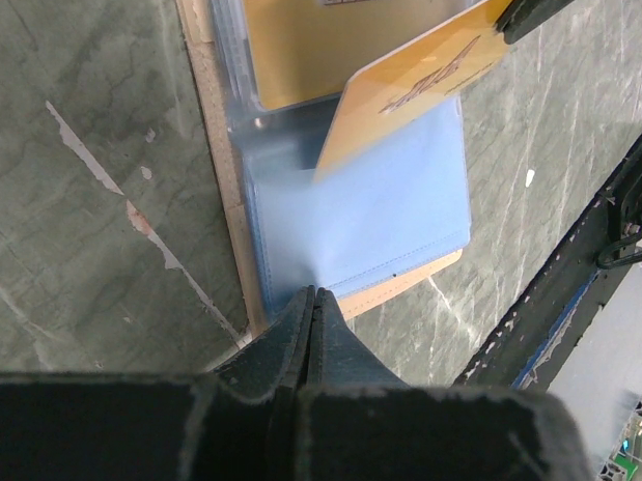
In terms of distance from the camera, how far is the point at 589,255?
0.333 m

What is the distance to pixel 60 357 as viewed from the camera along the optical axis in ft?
0.368

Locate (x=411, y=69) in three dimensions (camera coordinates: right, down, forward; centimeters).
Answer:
(2.4, -4.4, 11.6)

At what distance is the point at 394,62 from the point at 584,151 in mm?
227

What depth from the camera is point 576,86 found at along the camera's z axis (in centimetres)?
24.7

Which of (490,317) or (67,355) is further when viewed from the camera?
(490,317)

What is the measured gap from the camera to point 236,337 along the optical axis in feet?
0.475

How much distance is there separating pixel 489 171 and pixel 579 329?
8.53 inches

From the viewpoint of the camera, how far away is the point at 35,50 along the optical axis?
3.64 inches

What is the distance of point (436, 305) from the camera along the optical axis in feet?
0.706

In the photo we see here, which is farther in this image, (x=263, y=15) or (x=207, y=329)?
(x=207, y=329)

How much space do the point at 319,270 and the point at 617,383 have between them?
21.39 inches

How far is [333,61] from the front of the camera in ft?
0.399

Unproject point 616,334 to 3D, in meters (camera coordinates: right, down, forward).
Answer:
(0.307, 0.097, 0.450)

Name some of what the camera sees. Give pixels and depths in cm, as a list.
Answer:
- card holder (363,215): 15.2 cm
- gold card (409,91): 12.6 cm

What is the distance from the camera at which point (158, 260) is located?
0.398 ft

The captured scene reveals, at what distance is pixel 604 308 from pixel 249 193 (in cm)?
38.2

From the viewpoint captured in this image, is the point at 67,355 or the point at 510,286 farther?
the point at 510,286
